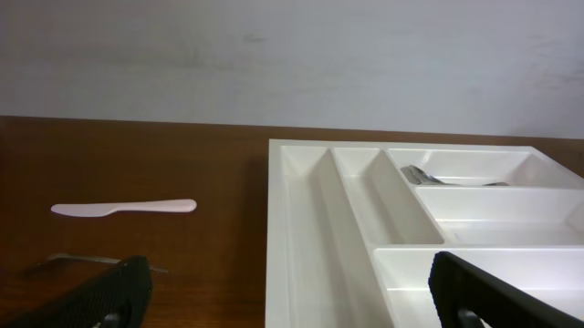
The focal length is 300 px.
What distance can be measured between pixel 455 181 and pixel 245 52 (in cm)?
43.1

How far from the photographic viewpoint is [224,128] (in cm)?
59.4

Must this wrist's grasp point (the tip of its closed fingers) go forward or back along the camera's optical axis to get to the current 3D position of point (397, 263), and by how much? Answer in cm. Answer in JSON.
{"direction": "forward", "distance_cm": 18.5}

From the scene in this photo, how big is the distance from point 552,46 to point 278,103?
0.55 metres

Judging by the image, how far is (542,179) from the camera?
44.1 cm

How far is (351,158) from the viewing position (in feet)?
1.49

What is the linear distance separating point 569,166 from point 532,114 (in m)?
0.14

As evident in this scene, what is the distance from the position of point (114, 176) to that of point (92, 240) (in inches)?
5.18

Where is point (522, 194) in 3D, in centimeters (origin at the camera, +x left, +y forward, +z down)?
(-29.8, 38.0, 3.8)

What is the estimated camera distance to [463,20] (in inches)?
21.36

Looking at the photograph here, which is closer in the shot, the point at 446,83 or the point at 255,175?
the point at 255,175

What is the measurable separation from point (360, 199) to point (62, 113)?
0.60 m

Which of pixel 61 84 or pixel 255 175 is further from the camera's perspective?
pixel 61 84

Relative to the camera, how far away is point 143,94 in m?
0.58

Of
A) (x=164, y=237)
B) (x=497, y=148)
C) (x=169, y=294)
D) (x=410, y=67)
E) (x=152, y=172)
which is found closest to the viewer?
(x=169, y=294)

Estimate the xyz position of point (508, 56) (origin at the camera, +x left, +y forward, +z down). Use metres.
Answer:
(-0.425, 0.578, -0.213)

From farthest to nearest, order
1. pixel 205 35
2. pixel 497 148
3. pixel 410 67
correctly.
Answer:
pixel 410 67, pixel 205 35, pixel 497 148

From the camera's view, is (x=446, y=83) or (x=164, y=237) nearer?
(x=164, y=237)

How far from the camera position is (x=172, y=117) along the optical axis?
60.3 cm

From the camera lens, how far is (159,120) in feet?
1.98

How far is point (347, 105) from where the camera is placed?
2.005ft

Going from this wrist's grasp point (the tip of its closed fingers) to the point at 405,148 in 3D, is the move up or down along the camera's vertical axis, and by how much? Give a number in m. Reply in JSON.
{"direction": "up", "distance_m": 0.060}

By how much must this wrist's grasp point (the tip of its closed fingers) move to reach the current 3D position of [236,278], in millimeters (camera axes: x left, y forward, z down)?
(55, 196, 78)

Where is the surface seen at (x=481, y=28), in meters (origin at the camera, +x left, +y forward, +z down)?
(-0.354, 0.551, -0.257)

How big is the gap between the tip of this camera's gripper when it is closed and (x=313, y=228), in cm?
28.8

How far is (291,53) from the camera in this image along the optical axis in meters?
0.56

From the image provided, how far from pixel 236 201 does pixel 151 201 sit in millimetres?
109
